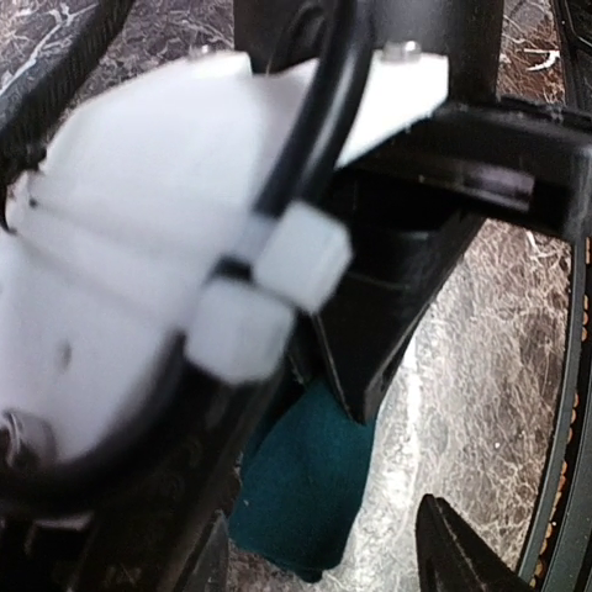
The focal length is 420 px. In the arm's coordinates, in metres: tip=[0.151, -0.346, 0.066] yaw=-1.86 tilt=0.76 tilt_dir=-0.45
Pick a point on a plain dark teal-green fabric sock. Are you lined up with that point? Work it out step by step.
Plain dark teal-green fabric sock: at (305, 465)
Where the gripper would land if it went straight down: (310, 504)
Gap right in the image ≈ -0.001 m
Gap up in the image ≈ 0.011 m
Image right, in the arm's axes = (cos(yaw), sin(yaw)) = (cos(-1.86), sin(-1.86)) = (-0.285, -0.958)
Image up, in the arm's axes = (-sin(yaw), cos(yaw)) = (0.958, -0.285)
Move = gap right · image right + gap up · image up = -0.001 · (-0.285, -0.958) + 0.011 · (0.958, -0.285) = (0.011, -0.002) m
Target = tip + move = (0.151, -0.346) + (0.011, -0.002) = (0.162, -0.348) m
Length of the move = √(0.011² + (-0.002)²) = 0.011 m
Lined up (within 0.02 m)? 0.011 < 0.02, so yes
